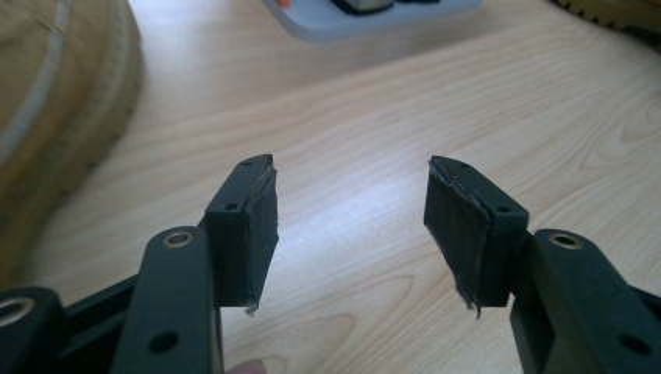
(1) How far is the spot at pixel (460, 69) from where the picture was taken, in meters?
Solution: 0.289 m
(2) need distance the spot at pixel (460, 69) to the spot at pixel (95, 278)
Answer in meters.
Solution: 0.293 m
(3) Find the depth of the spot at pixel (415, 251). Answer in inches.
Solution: 7.4 in
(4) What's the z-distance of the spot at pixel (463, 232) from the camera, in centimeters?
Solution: 8.6 cm
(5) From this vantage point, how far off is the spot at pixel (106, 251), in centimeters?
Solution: 15.2 cm
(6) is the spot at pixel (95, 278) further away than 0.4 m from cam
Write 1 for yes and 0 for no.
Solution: 0
